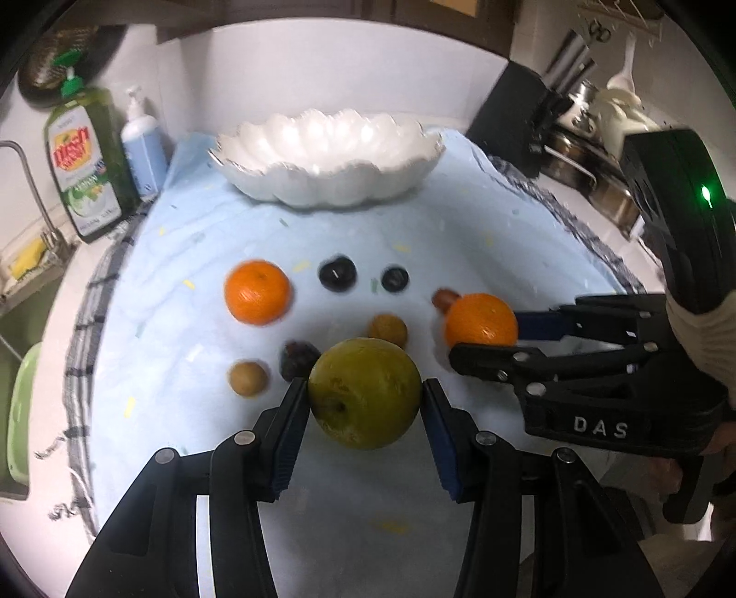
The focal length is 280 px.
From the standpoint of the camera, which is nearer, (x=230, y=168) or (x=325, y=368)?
(x=325, y=368)

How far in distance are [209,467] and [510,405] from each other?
0.171m

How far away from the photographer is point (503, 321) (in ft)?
0.470

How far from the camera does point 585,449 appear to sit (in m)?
0.133

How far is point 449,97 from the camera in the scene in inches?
17.49

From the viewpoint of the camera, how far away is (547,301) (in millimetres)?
224

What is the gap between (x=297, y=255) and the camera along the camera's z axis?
0.776 ft

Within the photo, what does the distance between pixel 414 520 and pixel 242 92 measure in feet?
1.742

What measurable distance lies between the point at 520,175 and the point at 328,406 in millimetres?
522

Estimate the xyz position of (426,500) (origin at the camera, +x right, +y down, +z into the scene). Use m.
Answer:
(0.033, 0.099, 0.123)

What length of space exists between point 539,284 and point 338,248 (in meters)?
0.197

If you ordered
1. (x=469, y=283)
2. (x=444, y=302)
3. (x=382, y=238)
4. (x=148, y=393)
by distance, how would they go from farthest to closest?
(x=382, y=238)
(x=469, y=283)
(x=444, y=302)
(x=148, y=393)

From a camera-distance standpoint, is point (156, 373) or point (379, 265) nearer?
point (156, 373)

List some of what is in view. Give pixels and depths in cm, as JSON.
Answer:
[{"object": "green round fruit", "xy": [366, 393], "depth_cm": 9.8}, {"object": "black box", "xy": [511, 115], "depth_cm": 36.9}]

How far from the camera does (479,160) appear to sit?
1.379ft

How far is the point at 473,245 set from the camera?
10.43 inches

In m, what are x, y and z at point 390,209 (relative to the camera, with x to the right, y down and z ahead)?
(0.028, -0.112, 0.293)

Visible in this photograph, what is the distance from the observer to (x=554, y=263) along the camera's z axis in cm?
26.3
